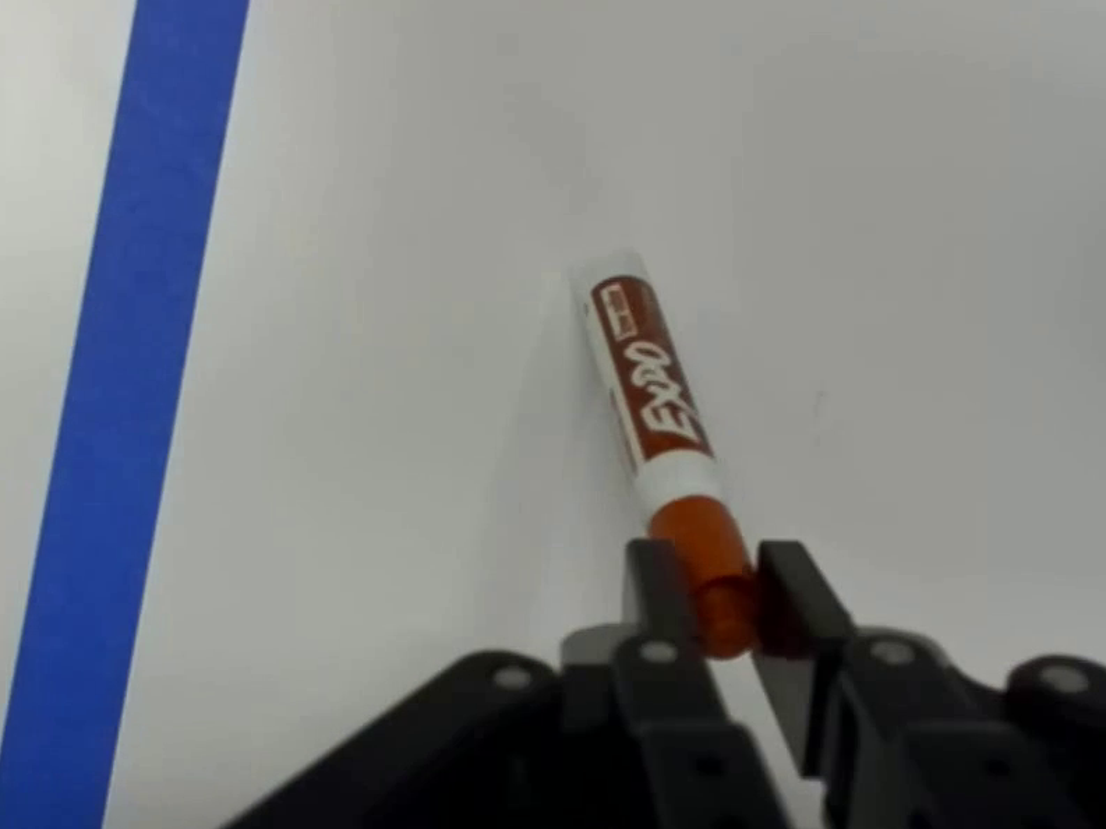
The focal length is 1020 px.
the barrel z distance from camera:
0.21 m
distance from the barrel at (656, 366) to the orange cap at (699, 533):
0.05 m
